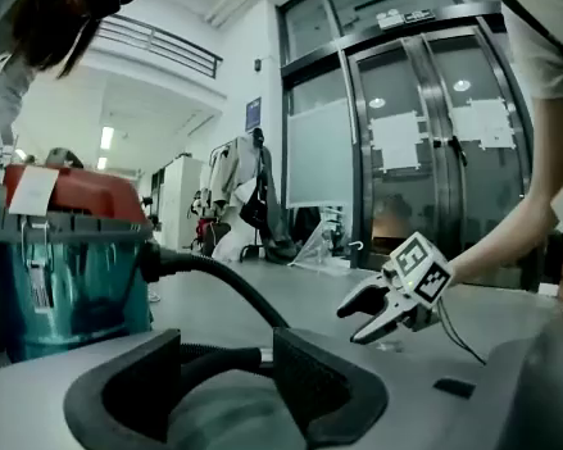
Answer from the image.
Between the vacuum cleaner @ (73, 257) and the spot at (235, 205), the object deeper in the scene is the spot at (235, 205).
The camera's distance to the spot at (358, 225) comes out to 202 centimeters.
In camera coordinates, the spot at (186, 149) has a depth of 390 centimeters.
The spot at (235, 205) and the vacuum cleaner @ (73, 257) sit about 207 centimeters from each other.
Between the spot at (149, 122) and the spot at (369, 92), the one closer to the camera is the spot at (369, 92).
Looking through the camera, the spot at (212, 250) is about 199 centimeters away.
